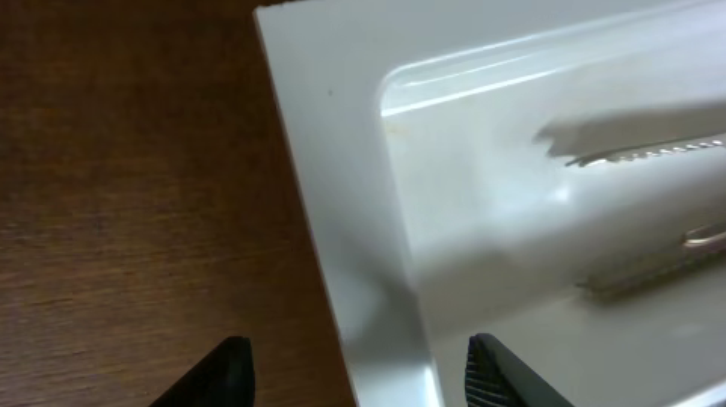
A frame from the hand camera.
Query: How far is pixel (518, 199) from me, looking through this camera, in centimeters?
Result: 15.3
Query: farther from camera: pixel (329, 365) or pixel (73, 103)?
Result: pixel (329, 365)
Query: I'm checking: pixel (199, 136) further than 9 cm from the camera?
Result: Yes.
